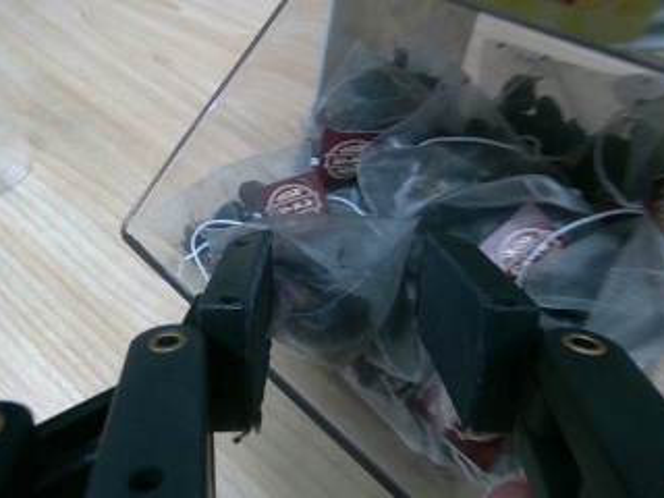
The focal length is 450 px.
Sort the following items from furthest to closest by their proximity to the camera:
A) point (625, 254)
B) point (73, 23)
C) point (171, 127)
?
1. point (73, 23)
2. point (171, 127)
3. point (625, 254)

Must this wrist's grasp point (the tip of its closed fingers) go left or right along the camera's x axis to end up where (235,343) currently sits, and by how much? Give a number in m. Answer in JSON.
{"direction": "left", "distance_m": 0.017}

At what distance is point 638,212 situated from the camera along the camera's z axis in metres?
0.10

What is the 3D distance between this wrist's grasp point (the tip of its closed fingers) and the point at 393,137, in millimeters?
45

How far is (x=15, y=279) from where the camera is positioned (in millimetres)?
197

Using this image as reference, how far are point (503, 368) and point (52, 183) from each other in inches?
9.56

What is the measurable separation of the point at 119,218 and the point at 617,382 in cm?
21.6

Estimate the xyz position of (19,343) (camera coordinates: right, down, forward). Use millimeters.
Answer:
(-131, 40, 180)

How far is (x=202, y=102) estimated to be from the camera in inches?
10.79

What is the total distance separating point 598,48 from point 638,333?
55 millimetres

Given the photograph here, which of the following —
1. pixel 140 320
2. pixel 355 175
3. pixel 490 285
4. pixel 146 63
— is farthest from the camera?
pixel 146 63

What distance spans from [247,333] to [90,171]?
8.31 inches

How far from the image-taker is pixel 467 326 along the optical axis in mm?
78

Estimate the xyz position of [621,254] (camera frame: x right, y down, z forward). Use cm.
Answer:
(6.2, 0.1, 10.1)

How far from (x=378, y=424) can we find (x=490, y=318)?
11.0cm

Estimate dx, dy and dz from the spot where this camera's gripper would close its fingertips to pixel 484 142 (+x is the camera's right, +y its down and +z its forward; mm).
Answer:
(38, -34, 7)

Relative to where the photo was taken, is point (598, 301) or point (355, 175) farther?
point (355, 175)

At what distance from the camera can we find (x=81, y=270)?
7.91 inches

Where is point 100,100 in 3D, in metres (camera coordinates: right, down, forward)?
(-0.145, -0.093, 0.273)

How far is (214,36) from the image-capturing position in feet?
1.04

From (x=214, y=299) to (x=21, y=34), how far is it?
1.176ft

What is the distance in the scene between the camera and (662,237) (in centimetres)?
9.8

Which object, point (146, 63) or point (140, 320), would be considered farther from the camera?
point (146, 63)

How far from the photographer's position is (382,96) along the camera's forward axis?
137 mm

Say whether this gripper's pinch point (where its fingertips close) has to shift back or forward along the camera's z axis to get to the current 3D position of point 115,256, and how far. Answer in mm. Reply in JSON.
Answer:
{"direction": "forward", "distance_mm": 94}

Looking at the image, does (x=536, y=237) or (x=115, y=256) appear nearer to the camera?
(x=536, y=237)

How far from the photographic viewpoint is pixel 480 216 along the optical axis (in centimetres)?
10.0
